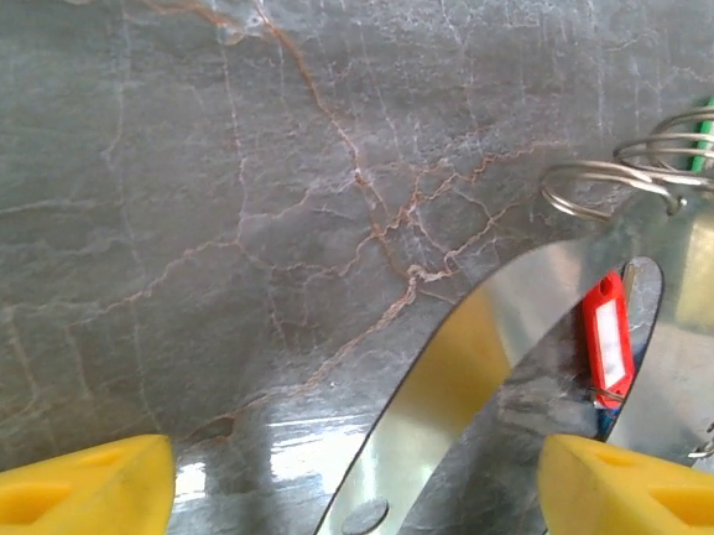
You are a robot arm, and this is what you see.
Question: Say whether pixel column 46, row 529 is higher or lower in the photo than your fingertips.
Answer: In the photo, pixel column 46, row 529 appears lower than the fingertips.

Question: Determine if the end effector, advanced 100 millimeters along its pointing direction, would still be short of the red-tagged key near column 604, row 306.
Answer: nope

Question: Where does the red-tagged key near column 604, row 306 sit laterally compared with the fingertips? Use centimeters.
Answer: Roughly 8.0 centimeters right for the red-tagged key near column 604, row 306.

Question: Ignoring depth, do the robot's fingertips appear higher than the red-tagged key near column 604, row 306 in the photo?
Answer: Nope.

